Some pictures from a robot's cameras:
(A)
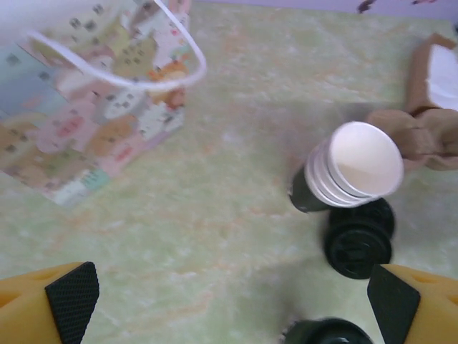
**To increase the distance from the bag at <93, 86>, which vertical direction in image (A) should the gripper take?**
Down

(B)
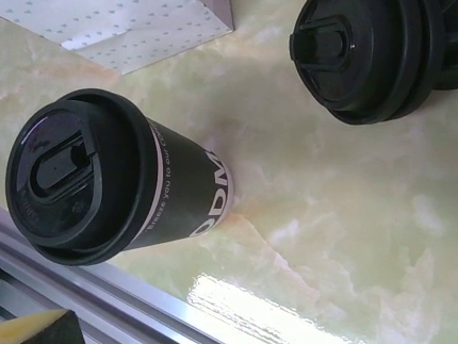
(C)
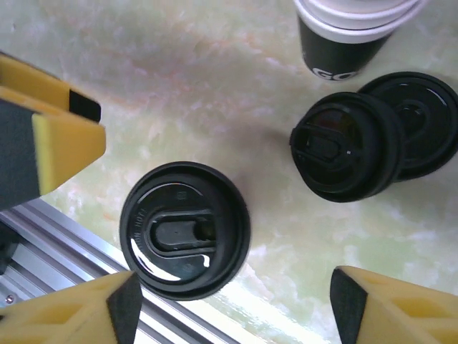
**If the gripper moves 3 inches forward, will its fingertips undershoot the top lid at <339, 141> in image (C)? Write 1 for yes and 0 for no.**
1

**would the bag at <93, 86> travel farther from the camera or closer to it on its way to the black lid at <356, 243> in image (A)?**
Farther

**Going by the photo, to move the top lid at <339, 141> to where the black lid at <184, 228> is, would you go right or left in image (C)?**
Left

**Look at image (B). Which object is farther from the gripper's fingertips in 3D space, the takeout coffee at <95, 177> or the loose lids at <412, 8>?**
The loose lids

